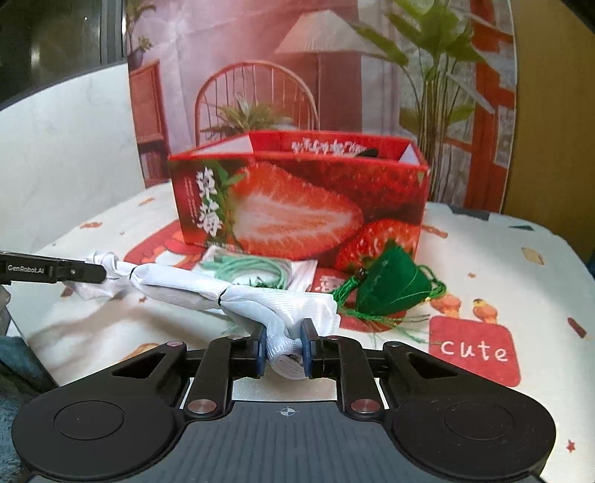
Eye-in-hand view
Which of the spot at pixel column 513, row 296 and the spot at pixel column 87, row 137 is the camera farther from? the spot at pixel column 87, row 137
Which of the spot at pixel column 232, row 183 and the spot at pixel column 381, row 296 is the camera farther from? the spot at pixel column 232, row 183
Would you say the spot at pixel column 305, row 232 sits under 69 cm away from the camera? yes
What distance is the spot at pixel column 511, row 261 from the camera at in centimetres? roughly 31.2 cm
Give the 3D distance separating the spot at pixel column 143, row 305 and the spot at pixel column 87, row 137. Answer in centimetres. roughly 115.5 cm
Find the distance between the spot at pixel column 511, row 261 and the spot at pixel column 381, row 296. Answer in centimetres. roughly 26.9 cm
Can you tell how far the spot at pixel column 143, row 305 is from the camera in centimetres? roughly 27.9 cm
